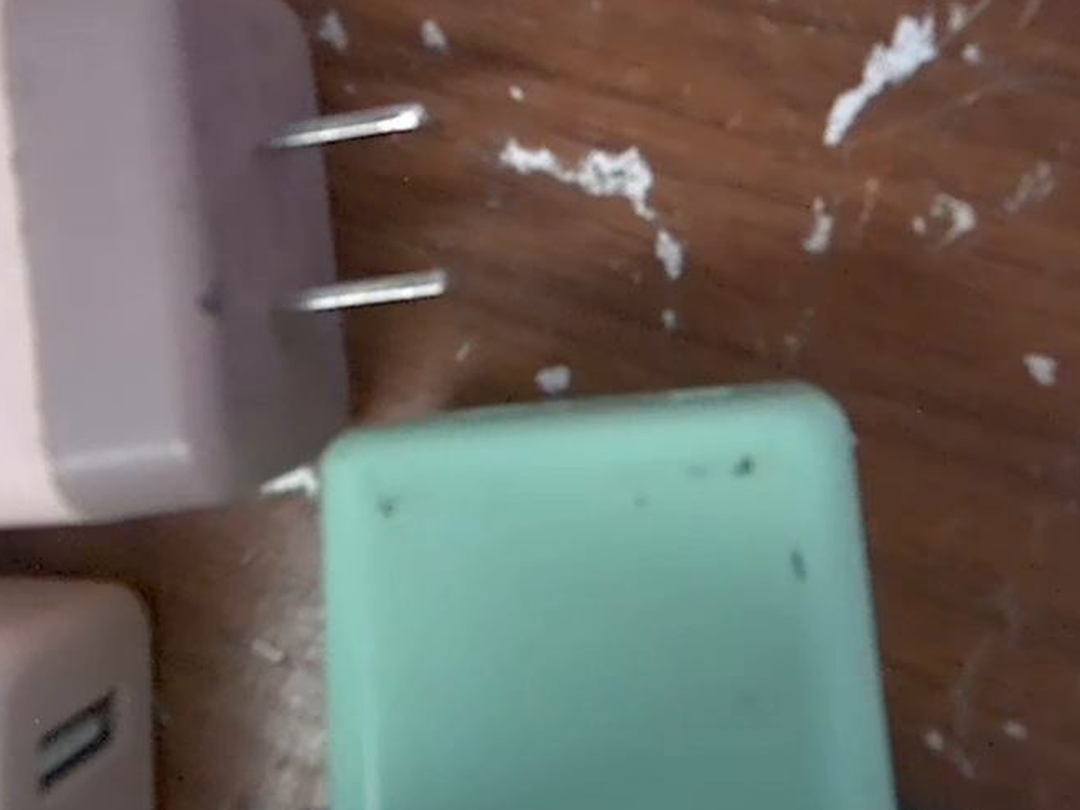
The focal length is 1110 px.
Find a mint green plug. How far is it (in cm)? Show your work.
Position in the image: (604, 683)
Edges: (330, 770), (887, 748)
Apparent size = √((887 − 330)² + (770 − 748)²) = 557 px
Physical size ≈ 4.1 cm
Depth = focal length × physical size / apparent size = 1110 × 4.1 / 557 = 8.2 cm
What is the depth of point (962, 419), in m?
0.105
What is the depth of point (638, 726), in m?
0.080
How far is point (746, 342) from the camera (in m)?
0.109
